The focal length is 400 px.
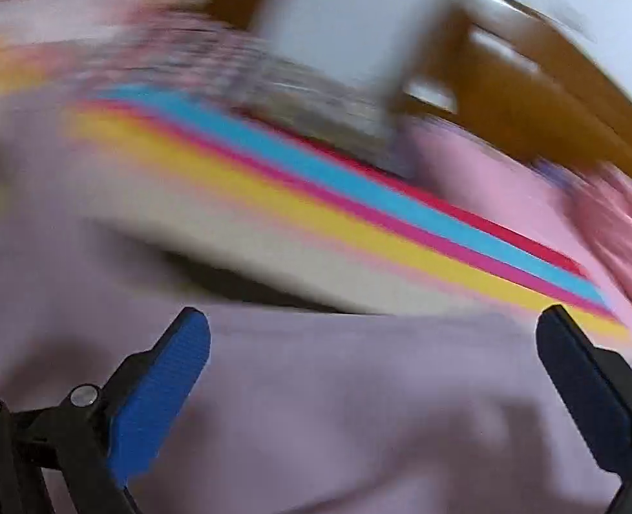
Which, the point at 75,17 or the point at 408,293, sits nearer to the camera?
the point at 408,293

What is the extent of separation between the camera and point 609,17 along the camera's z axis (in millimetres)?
1210

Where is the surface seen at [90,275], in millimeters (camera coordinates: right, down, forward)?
(-131, 15, 206)

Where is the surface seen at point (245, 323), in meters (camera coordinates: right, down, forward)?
(-0.042, 0.040, 0.236)

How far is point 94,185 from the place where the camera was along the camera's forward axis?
0.848ft

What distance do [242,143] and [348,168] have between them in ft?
0.428

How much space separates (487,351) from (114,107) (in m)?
0.406

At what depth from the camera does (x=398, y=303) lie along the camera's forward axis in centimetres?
30.7

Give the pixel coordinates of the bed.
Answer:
(506, 176)

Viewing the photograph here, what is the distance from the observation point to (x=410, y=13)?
51.24 inches

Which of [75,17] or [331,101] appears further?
[331,101]

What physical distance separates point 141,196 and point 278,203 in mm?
121

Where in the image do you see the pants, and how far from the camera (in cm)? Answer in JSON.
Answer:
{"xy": [344, 422], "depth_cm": 21.3}

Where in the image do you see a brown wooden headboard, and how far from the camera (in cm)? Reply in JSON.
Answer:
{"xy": [545, 86], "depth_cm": 132.9}

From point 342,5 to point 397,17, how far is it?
0.726 ft

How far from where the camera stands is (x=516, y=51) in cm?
125.8

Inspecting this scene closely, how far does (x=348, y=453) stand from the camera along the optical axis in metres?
0.199

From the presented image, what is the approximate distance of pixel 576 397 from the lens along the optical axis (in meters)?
0.081

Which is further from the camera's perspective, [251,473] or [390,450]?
[390,450]

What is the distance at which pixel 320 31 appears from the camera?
1.353m
